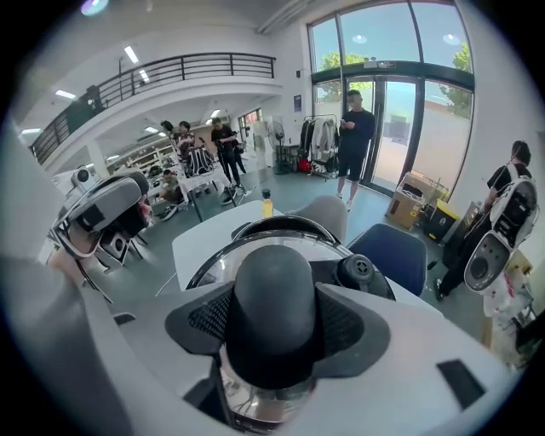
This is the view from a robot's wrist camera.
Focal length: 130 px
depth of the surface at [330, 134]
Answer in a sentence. Relative to the camera, the surface at [330, 134] sits at a depth of 2.96 m.
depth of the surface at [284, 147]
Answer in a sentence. Relative to the camera, the surface at [284, 147] sits at a depth of 4.74 m.
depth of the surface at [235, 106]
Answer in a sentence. Relative to the camera, the surface at [235, 106] sits at a depth of 5.03 m.
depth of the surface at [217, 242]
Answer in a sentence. Relative to the camera, the surface at [217, 242] sits at a depth of 0.72 m.
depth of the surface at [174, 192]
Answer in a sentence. Relative to the camera, the surface at [174, 192] sits at a depth of 2.97 m.
